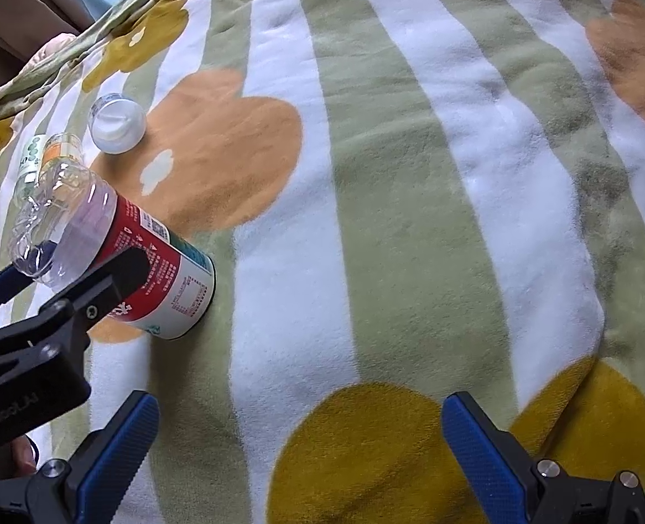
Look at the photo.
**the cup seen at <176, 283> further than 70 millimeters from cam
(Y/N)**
Y.

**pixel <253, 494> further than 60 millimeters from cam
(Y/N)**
Y.

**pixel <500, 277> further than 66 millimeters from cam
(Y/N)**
Y.

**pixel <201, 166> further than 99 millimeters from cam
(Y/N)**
Y.

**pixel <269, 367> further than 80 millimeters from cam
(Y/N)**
Y.

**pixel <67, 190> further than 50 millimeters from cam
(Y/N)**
Y.

